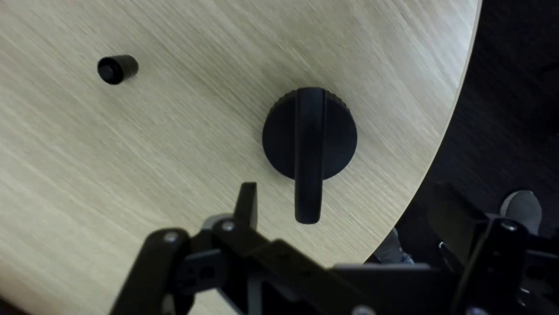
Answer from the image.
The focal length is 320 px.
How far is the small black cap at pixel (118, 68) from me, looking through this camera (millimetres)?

Approximately 210 mm.

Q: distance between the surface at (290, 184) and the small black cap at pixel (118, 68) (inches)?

Approximately 5.9 in.

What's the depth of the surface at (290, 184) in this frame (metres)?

Approximately 0.266 m.

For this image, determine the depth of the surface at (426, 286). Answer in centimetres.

Approximately 8.8 cm.

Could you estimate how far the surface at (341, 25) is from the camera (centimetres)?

Approximately 21.2 cm.

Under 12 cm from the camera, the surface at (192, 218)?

Nope.

